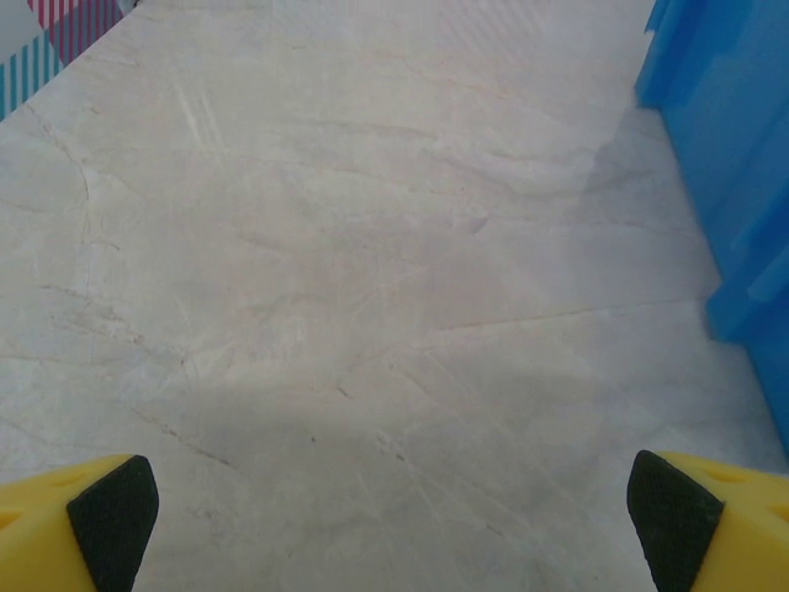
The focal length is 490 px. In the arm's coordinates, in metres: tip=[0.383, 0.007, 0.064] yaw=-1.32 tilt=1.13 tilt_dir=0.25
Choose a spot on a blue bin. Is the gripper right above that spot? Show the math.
Blue bin: pixel (716, 67)
Where the gripper would land: (392, 538)
Error right in the image ≈ 0.125 m
Error up in the image ≈ 0.150 m
Image right, in the arm's axes = (cos(yaw), sin(yaw)) = (cos(-1.32), sin(-1.32)) = (0.248, -0.969)
Image up, in the arm's axes = (-sin(yaw), cos(yaw)) = (0.969, 0.248)
Move = error right * image right + error up * image up = 0.125 * (0.248, -0.969) + 0.150 * (0.969, 0.248) = (0.176, -0.084) m
Goal = tip + move = (0.383, 0.007) + (0.176, -0.084) = (0.559, -0.077) m
Distance to move = sqrt(0.176^2 + (-0.084)^2) = 0.195 m
Lined up (within 0.02 m)? 0.195 >= 0.02, so no
